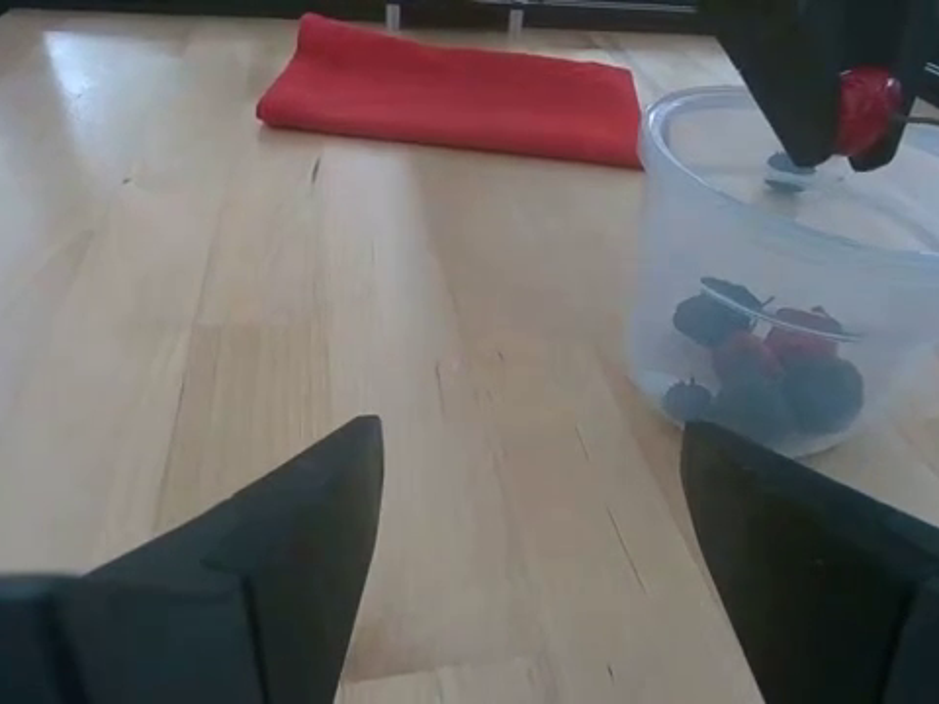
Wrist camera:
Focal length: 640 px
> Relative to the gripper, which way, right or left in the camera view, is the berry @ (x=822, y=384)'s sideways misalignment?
right
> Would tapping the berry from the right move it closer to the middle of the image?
yes
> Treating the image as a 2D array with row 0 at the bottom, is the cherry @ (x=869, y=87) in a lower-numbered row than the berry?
no
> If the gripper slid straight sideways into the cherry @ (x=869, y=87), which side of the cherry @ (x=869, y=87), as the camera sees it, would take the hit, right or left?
left
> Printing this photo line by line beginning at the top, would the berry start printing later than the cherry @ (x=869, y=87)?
yes
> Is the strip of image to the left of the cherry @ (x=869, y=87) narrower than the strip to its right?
no
